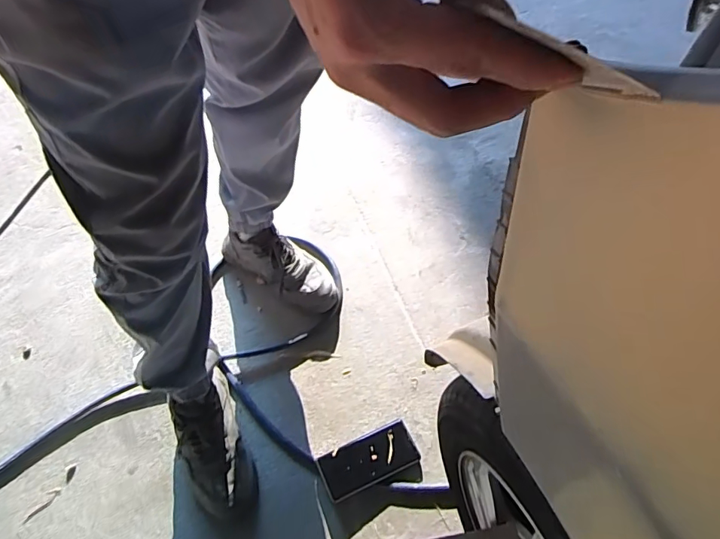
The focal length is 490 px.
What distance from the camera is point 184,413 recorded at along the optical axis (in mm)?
750

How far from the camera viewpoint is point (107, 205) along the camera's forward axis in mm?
471

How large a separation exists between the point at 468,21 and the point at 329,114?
3.348 ft

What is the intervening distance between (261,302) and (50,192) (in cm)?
55.1

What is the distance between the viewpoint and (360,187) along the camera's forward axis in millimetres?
1085

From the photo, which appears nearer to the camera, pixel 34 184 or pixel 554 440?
pixel 554 440

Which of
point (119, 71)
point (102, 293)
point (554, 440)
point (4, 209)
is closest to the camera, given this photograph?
point (554, 440)

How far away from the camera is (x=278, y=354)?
0.91 m

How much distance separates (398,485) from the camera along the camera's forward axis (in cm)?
80.3

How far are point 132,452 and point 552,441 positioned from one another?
29.92 inches

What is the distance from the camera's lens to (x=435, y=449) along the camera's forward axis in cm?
82.7

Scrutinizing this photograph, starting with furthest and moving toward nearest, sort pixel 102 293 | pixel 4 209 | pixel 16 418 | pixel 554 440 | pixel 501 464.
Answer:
pixel 4 209
pixel 16 418
pixel 102 293
pixel 501 464
pixel 554 440

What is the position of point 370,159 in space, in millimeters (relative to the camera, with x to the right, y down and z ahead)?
(25, -248, 1099)

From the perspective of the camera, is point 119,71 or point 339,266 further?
point 339,266

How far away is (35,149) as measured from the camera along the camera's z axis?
113.9 cm

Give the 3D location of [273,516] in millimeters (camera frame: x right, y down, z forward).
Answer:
(-137, 393, 779)

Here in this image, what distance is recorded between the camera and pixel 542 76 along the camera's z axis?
18.7 centimetres

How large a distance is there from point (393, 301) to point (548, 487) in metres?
0.66

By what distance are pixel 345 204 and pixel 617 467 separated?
900mm

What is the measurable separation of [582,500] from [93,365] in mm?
874

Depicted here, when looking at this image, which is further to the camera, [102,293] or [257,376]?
[257,376]

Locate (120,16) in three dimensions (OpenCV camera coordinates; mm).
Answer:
(-172, -181, 350)

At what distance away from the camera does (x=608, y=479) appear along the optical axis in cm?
23.7
